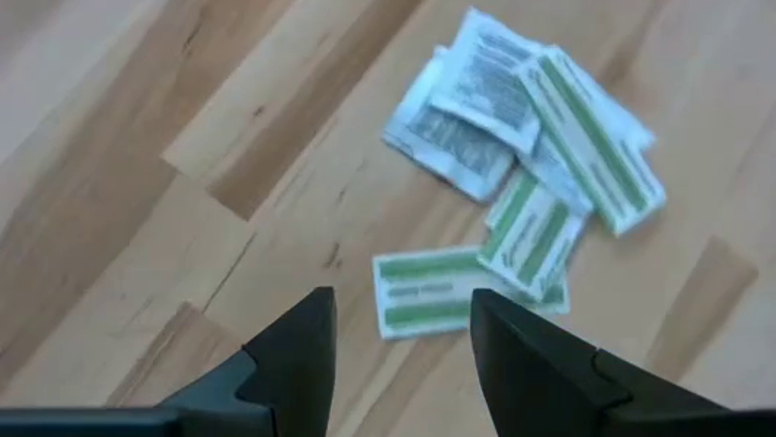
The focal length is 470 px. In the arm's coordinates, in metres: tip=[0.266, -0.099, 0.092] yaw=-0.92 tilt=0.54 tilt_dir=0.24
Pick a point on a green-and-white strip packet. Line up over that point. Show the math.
Green-and-white strip packet: at (526, 251)
Spot straight below the gripper: (340, 307)
Error right in the picture ≈ 0.082 m
Error up in the picture ≈ 0.024 m
Picture right, in the arm's axes = (cos(yaw), sin(yaw)) = (cos(-0.92), sin(-0.92)) = (0.606, -0.796)
Picture up, in the arm's axes = (-sin(yaw), cos(yaw)) = (0.796, 0.606)
Move = error right × picture right + error up × picture up = 0.082 × (0.606, -0.796) + 0.024 × (0.796, 0.606) = (0.069, -0.051) m
Target = tip + move = (0.266, -0.099) + (0.069, -0.051) = (0.335, -0.150) m
Length of the move = √(0.069² + (-0.051)²) = 0.086 m
Already lined up (within 0.02 m)? 0.086 ≥ 0.02, so no
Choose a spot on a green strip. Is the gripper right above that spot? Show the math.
Green strip: at (600, 140)
Spot straight below the gripper: (340, 307)
Error right in the picture ≈ 0.120 m
Error up in the picture ≈ 0.076 m
Picture right, in the arm's axes = (cos(yaw), sin(yaw)) = (cos(-0.92), sin(-0.92)) = (0.606, -0.796)
Picture up, in the arm's axes = (-sin(yaw), cos(yaw)) = (0.796, 0.606)
Move = error right × picture right + error up × picture up = 0.120 × (0.606, -0.796) + 0.076 × (0.796, 0.606) = (0.133, -0.049) m
Target = tip + move = (0.266, -0.099) + (0.133, -0.049) = (0.399, -0.148) m
Length of the move = √(0.133² + (-0.049)²) = 0.142 m
Lined up (within 0.02 m)? 0.142 ≥ 0.02, so no
